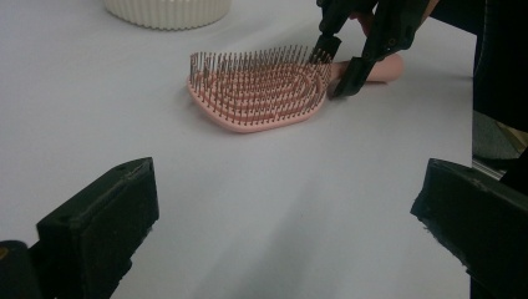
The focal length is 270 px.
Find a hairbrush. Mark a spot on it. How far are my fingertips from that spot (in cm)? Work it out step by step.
Where the fingertips would meet: pixel (288, 165), depth ≈ 11.2 cm
Hairbrush: pixel (257, 90), depth ≈ 22.2 cm
Ahead = object depth − fingertip depth = 22.2 − 11.2 = 11.0 cm
Right of the fingertips ≈ -1.5 cm
Down from the fingertips ≈ -5.5 cm
Distance = √(ahead² + right² + down²) = √(11.0² + (-1.5)² + (-5.5)²) = 12.4 cm
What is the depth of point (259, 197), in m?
0.17
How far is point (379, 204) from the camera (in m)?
0.18
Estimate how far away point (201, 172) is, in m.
0.17
